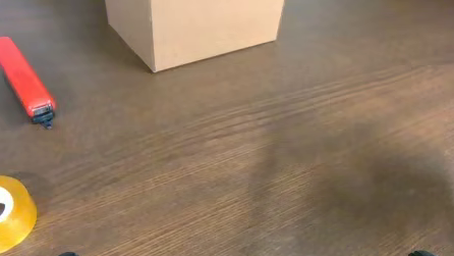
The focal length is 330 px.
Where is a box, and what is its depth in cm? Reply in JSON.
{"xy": [190, 13], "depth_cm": 35.8}
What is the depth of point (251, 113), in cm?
35.7
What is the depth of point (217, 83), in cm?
38.7
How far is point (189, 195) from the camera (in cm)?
27.3
